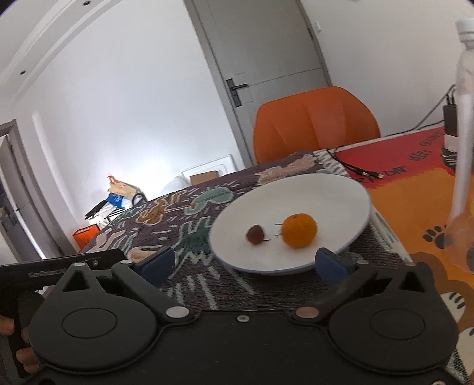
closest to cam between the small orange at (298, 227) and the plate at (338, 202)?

small orange

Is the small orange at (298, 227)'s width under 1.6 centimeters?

No.

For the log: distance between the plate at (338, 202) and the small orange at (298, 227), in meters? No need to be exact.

0.09

